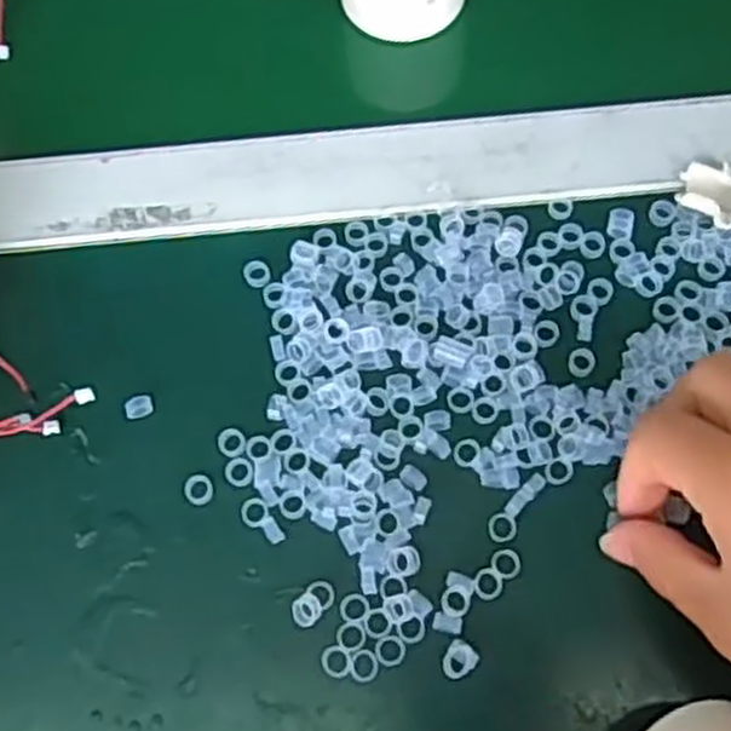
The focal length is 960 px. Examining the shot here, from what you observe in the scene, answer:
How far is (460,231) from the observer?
0.361 meters

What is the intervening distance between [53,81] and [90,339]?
40.1 cm

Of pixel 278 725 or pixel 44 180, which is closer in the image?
pixel 278 725

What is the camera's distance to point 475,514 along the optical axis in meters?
0.329

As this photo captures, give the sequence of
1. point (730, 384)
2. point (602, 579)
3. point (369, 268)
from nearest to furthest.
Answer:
point (730, 384)
point (602, 579)
point (369, 268)

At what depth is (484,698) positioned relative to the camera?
0.314 m

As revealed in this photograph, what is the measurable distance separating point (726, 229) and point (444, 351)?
11.6 centimetres

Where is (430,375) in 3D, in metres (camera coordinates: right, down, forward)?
(0.023, 0.003, 0.345)

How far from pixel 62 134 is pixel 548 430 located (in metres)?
0.489

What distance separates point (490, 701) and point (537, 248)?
15.8cm

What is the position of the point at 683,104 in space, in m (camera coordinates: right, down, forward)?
(0.129, -0.106, 0.377)

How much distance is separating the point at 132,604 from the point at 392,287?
141 mm

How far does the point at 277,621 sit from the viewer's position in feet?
1.061

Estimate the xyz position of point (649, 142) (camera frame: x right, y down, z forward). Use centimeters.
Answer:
(11.3, -8.9, 37.2)

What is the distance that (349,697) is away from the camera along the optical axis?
0.316m

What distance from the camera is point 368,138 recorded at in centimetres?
37.9

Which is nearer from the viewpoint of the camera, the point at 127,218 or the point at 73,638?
the point at 73,638

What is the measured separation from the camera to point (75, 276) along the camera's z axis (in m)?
0.369

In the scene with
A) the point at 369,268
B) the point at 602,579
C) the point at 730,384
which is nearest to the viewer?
the point at 730,384

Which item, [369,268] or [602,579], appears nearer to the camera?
[602,579]

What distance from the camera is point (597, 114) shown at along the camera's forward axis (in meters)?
0.377

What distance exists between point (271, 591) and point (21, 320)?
0.140 m

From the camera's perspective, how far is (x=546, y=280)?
1.164 feet
